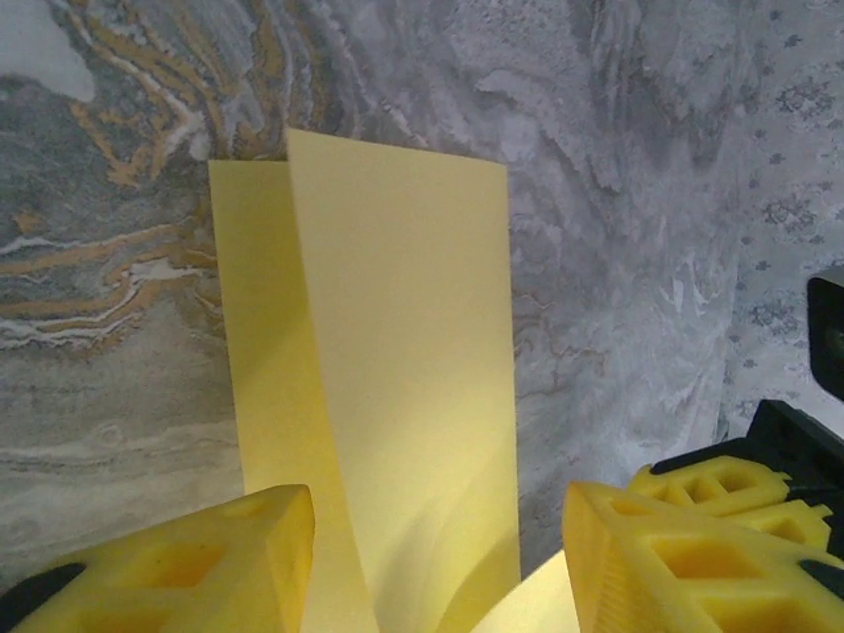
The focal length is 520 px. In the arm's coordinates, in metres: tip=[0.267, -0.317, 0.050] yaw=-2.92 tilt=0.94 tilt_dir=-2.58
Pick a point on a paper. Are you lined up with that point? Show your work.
Paper: at (364, 251)
Going straight down, the gripper lands at: (325, 465)
Offset right in the image ≈ 0.013 m
Offset up in the image ≈ 0.045 m
Image right, in the arm's axes = (cos(yaw), sin(yaw)) = (cos(-2.92), sin(-2.92)) = (-0.976, -0.220)
Image up, in the arm's axes = (-sin(yaw), cos(yaw)) = (0.220, -0.976)
Move = offset right × image right + offset up × image up = 0.013 × (-0.976, -0.220) + 0.045 × (0.220, -0.976) = (-0.003, -0.047) m
Goal = tip + move = (0.267, -0.317) + (-0.003, -0.047) = (0.264, -0.364) m
Length of the move = √((-0.003)² + (-0.047)²) = 0.047 m
Lined up (within 0.02 m)? 0.047 ≥ 0.02, so no
